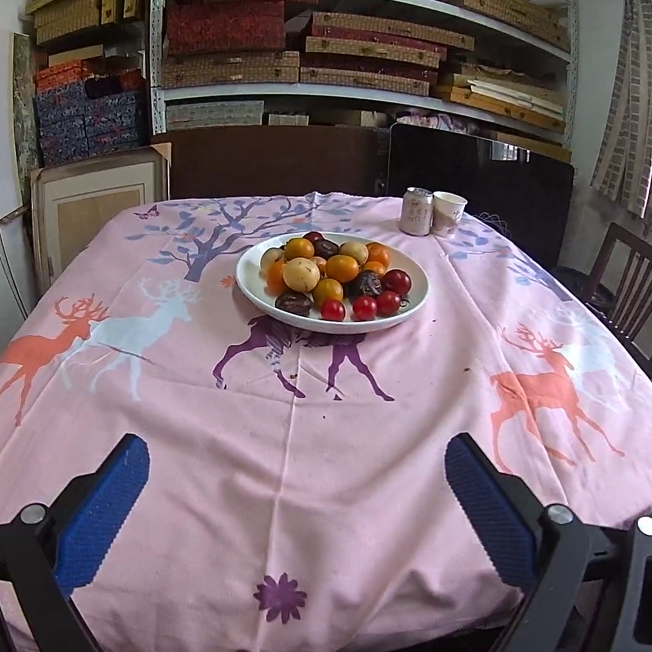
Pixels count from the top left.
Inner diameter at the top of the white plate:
244 millimetres
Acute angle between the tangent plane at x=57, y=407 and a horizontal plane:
0 degrees
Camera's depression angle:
34 degrees
